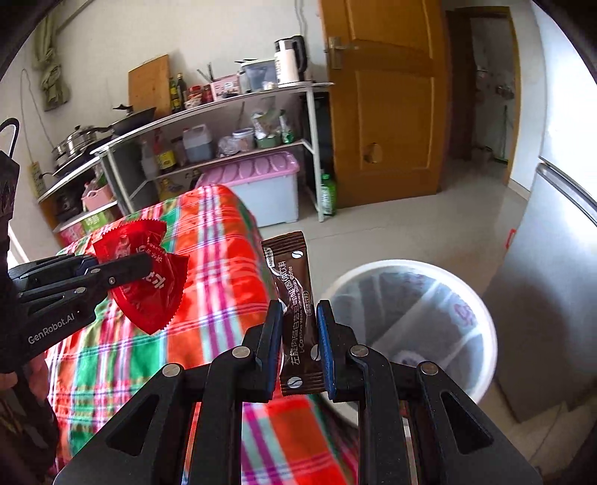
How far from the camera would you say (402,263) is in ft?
1.01

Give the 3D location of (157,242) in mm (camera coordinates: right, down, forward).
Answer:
(-105, -7, 150)

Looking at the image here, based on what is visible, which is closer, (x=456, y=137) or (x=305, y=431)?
(x=305, y=431)

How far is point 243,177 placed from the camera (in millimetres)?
1050

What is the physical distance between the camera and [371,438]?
0.04 m

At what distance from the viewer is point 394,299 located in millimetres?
337

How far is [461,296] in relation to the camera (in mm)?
256

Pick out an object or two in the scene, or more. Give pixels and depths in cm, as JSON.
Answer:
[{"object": "bin", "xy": [481, 317], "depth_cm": 21.5}, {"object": "table", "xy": [216, 243], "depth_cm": 31.8}, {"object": "red wrapper", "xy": [153, 291], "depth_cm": 13.8}, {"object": "brown sachet", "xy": [295, 295], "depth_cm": 11.8}]

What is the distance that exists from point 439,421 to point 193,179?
1.47 meters

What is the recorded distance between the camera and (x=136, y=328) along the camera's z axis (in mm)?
213

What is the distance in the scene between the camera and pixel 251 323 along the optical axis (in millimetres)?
213

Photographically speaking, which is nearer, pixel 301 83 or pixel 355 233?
pixel 301 83

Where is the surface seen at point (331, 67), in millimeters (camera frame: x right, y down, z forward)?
(163, -860, 813)

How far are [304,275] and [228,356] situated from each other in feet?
0.21

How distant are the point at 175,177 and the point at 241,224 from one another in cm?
114.4

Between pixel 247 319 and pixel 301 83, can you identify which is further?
pixel 301 83

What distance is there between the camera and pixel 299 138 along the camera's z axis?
48.22 inches

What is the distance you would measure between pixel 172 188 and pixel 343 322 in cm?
133.5
